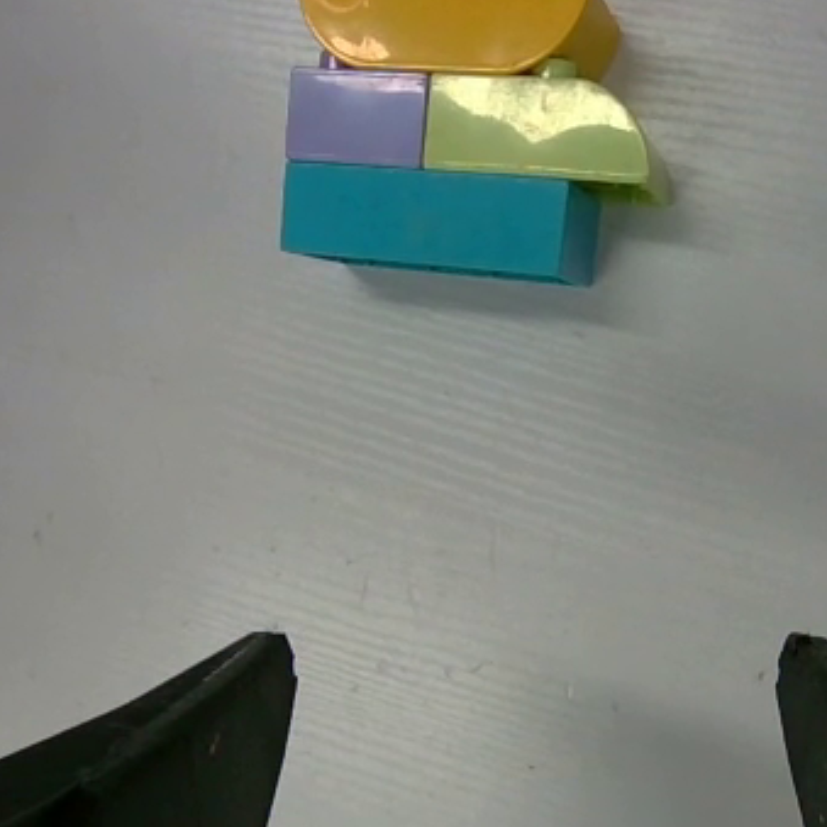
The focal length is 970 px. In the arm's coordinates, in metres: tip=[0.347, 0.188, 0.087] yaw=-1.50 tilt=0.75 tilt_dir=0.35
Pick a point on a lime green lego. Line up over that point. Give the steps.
Lime green lego: pixel (552, 123)
Where the gripper would land: (626, 560)
Offset right in the image: about -0.009 m
Offset up in the image: about 0.093 m
Image right, in the arm's axes = (cos(yaw), sin(yaw)) = (cos(-1.50), sin(-1.50)) = (0.071, -0.997)
Image up, in the arm's axes = (-sin(yaw), cos(yaw)) = (0.997, 0.071)
Move = offset right * image right + offset up * image up = -0.009 * (0.071, -0.997) + 0.093 * (0.997, 0.071) = (0.092, 0.016) m
Target = tip + move = (0.347, 0.188) + (0.092, 0.016) = (0.439, 0.204) m
Length of the move = sqrt(0.092^2 + 0.016^2) = 0.093 m
Lined up before moving (within 0.02 m)? 0.093 >= 0.02, so no
